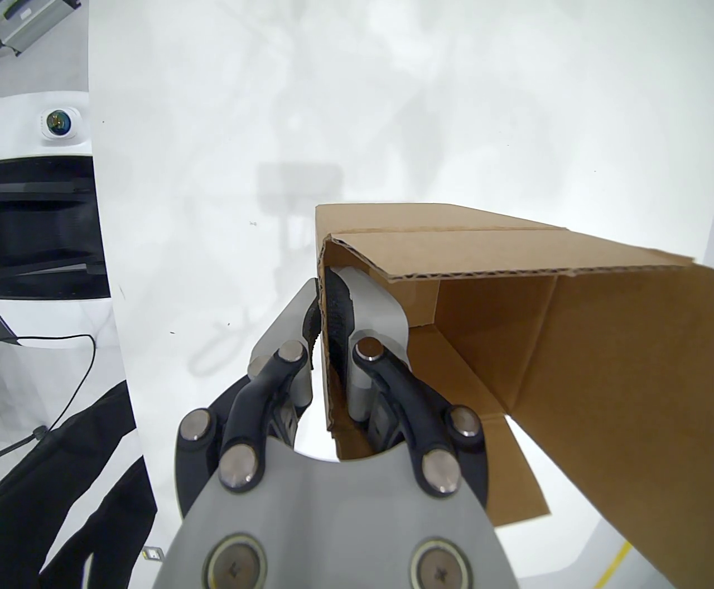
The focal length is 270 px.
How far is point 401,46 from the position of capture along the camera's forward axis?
8.02 inches

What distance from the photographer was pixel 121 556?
54.0 cm

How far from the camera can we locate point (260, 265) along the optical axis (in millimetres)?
242

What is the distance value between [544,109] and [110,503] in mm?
1162

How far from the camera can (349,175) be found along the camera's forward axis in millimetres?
227

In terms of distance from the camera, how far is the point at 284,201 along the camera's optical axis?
0.230 m

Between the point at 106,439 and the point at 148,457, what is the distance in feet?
1.982

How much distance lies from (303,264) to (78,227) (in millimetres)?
671

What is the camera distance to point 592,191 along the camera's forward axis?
0.783 feet

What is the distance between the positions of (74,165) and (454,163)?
0.748 m

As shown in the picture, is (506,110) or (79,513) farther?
(79,513)

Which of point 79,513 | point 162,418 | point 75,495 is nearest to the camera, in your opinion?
point 162,418

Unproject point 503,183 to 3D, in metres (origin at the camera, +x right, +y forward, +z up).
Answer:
(0.139, 0.234, 0.089)

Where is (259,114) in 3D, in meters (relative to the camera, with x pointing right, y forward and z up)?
(-0.071, 0.211, 0.135)

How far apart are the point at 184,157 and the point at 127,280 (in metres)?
0.123

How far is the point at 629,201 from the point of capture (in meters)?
0.241

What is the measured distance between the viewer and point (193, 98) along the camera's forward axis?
0.205 meters

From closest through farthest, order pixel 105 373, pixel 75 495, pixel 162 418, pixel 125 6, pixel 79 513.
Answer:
1. pixel 125 6
2. pixel 162 418
3. pixel 75 495
4. pixel 105 373
5. pixel 79 513

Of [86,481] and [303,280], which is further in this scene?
[86,481]

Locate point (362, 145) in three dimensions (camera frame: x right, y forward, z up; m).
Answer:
(0.012, 0.221, 0.115)

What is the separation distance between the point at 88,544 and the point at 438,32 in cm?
107.3

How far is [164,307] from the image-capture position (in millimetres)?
247

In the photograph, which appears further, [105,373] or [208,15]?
[105,373]
